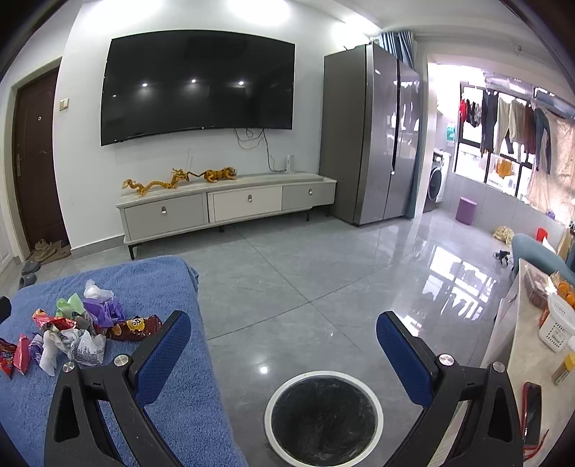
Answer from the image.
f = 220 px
[INFO] line length pixel (x=464, y=277) to the round white-rimmed bin @ (x=323, y=417): 1.54 m
[INFO] d(pixel (x=322, y=105), pixel (x=342, y=255)): 1.52 m
[INFO] nearer to lens (pixel (x=381, y=204) / the round white-rimmed bin @ (x=323, y=417)): The round white-rimmed bin @ (x=323, y=417)
[INFO] pixel (x=381, y=204)–pixel (x=178, y=186) distance: 1.79 m
[INFO] pixel (x=322, y=105) observed depth: 1.83 m
[INFO] pixel (x=178, y=186) z distance from camera: 1.40 m
